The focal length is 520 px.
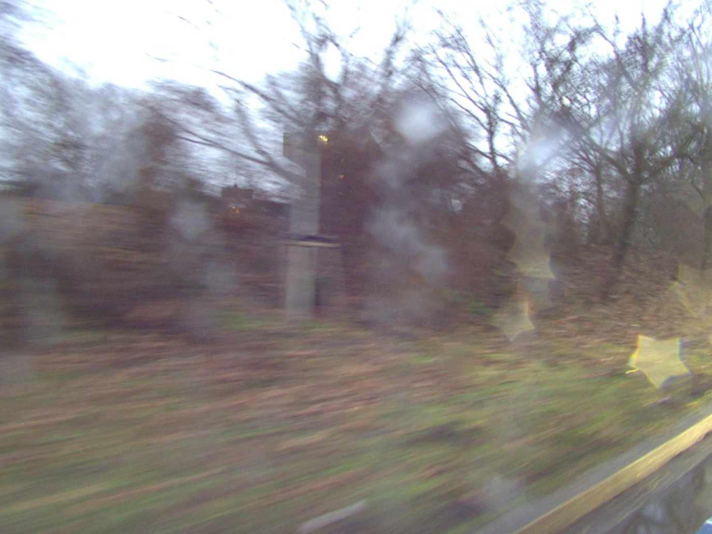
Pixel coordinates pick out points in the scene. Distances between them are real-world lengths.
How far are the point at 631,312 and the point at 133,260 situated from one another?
1115 centimetres

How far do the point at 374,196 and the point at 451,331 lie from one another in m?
3.10

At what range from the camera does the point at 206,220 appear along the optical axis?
8580 millimetres

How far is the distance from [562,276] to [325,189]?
8062mm

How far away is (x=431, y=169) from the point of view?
387 inches

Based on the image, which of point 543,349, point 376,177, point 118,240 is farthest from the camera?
point 376,177

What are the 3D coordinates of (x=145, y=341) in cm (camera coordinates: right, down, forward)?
(-209, 71, 495)

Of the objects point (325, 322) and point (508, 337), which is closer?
point (325, 322)

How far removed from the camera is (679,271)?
20.6 meters

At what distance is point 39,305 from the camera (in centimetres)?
467

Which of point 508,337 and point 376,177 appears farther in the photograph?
point 376,177

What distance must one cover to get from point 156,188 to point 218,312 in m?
2.54

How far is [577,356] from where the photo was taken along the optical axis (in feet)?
25.6

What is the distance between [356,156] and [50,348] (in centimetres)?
619

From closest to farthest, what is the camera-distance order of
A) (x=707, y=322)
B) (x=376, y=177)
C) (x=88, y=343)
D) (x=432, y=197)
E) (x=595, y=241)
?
(x=88, y=343) → (x=432, y=197) → (x=376, y=177) → (x=707, y=322) → (x=595, y=241)

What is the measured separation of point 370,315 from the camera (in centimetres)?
744

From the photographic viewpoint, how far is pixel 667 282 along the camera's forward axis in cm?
1805

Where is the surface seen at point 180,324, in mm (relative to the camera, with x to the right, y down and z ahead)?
(-1799, 561, 5133)

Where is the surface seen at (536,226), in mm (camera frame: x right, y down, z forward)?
(4875, -1065, 14578)

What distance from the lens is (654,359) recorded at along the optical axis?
8.05 metres

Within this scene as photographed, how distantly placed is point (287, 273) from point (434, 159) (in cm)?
351

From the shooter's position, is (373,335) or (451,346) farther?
(451,346)

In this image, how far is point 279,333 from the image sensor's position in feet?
19.8
